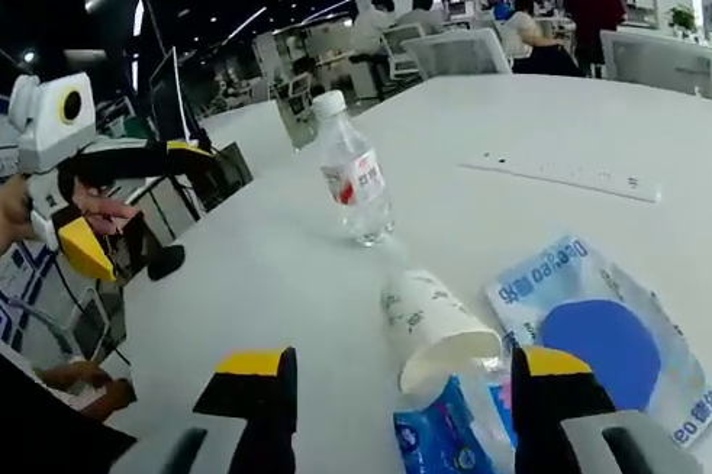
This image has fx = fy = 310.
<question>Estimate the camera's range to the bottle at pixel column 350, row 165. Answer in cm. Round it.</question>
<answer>I'd estimate 31 centimeters.</answer>
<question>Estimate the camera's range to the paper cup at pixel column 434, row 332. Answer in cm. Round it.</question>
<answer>I'd estimate 18 centimeters.</answer>
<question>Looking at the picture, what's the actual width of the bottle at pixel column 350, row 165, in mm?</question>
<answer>57 millimeters</answer>
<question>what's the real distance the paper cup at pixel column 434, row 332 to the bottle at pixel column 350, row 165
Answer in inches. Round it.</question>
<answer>My estimate is 8 inches.</answer>
